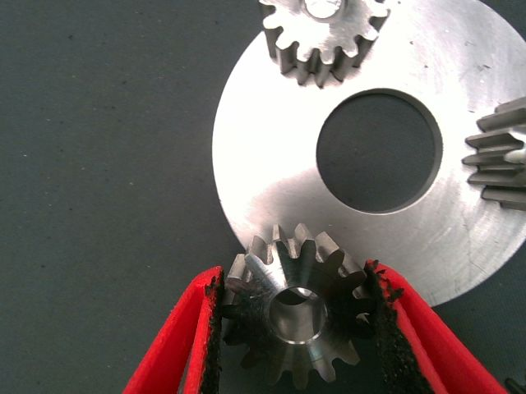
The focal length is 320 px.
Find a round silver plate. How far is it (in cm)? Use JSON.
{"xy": [271, 189], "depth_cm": 13.2}
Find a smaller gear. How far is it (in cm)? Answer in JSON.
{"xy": [296, 315], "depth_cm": 9.4}
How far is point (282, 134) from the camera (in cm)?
13.1
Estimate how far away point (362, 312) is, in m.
0.085
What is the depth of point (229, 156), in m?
0.133
